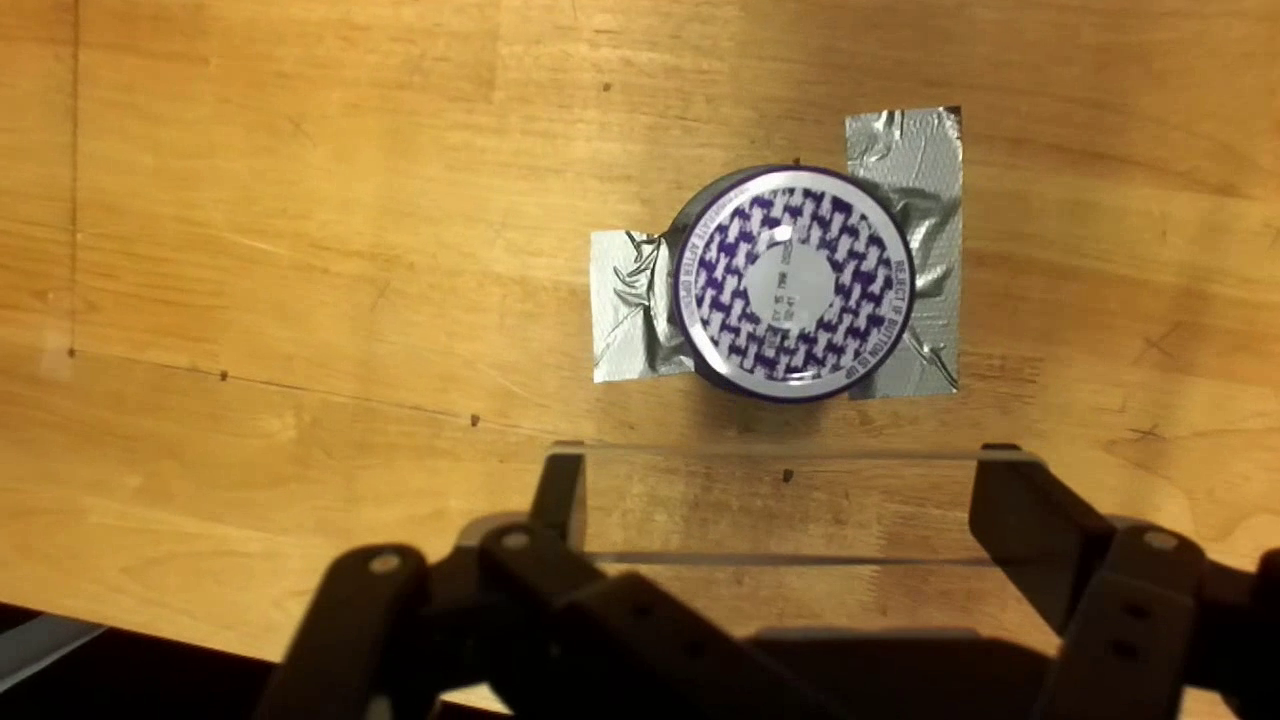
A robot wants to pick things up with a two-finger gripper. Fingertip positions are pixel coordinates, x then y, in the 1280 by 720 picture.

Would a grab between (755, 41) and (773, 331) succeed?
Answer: No

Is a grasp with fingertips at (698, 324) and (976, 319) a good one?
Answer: No

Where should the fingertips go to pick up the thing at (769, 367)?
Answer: [[734, 423], [831, 145]]

